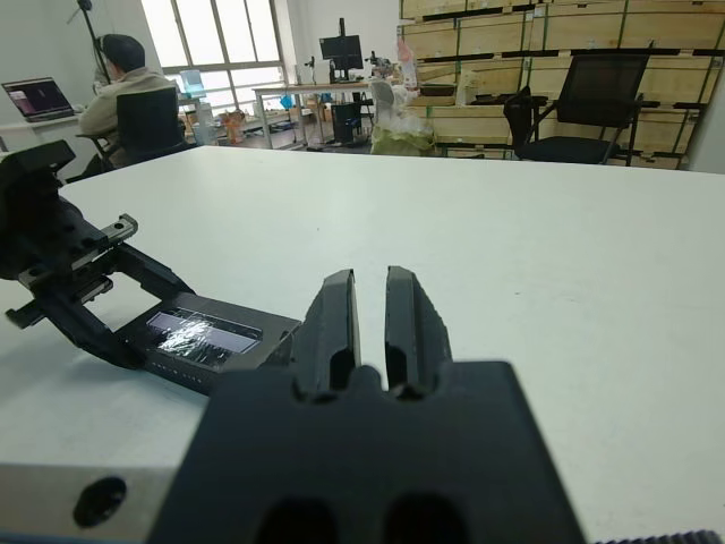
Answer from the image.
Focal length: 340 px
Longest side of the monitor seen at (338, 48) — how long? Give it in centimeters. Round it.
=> 36 cm.
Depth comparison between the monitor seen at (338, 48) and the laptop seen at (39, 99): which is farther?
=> The monitor sits farther back.
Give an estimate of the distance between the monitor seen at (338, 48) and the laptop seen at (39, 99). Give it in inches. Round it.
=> Around 94 in, point to point.
